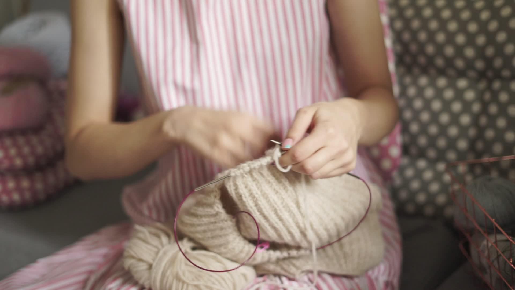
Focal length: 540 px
Range to the ball of yarn seen at (x=174, y=266)?
Answer: roughly 74.2 cm
how long is the thing, the ball of yarn seen at (x=174, y=266)
Answer: roughly 18.0 cm
